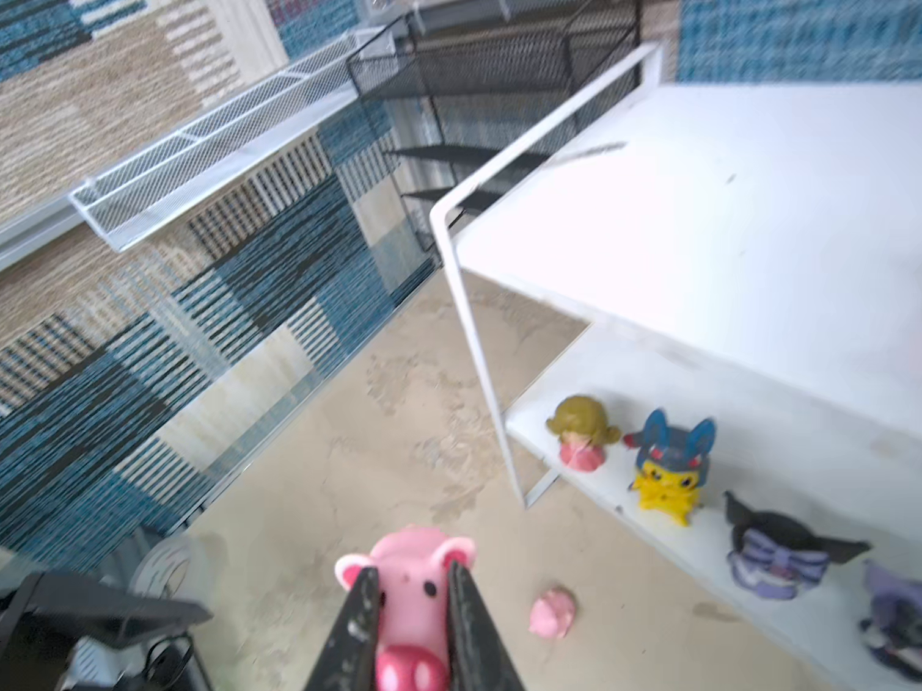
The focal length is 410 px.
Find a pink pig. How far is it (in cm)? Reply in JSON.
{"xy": [414, 555], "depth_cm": 9.7}
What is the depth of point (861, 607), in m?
0.216
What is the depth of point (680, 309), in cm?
16.4
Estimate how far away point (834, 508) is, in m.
0.248
